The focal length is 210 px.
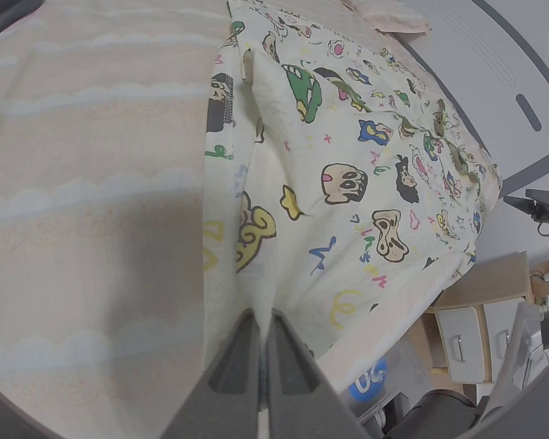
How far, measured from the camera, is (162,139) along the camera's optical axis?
115mm

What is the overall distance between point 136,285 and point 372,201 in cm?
17.1

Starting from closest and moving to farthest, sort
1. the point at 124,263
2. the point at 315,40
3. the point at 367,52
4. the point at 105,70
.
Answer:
the point at 124,263 < the point at 105,70 < the point at 315,40 < the point at 367,52

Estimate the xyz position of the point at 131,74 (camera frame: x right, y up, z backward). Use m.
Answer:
(-0.108, 0.109, -0.117)

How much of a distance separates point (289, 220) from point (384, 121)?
183 mm

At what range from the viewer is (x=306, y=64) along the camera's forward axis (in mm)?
210

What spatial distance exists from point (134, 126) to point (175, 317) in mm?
114

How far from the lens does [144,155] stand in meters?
0.11

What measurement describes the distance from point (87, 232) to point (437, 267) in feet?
0.97

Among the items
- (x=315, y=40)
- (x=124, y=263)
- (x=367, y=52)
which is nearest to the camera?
(x=124, y=263)

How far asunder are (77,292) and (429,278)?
0.27m

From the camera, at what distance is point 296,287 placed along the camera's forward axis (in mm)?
113

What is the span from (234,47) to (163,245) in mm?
185

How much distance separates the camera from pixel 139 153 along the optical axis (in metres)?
0.11

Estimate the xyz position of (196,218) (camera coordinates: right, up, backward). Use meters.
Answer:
(-0.042, 0.000, -0.109)

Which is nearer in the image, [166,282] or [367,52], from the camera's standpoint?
[166,282]

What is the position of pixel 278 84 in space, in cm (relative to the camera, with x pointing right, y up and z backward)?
(0.3, 8.3, -11.7)

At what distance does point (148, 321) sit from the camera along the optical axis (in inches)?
3.26

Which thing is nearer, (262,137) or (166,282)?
(166,282)

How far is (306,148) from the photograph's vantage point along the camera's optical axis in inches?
5.39

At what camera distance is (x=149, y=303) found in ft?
0.28

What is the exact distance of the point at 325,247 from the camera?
0.13m

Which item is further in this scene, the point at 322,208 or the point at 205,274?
the point at 322,208
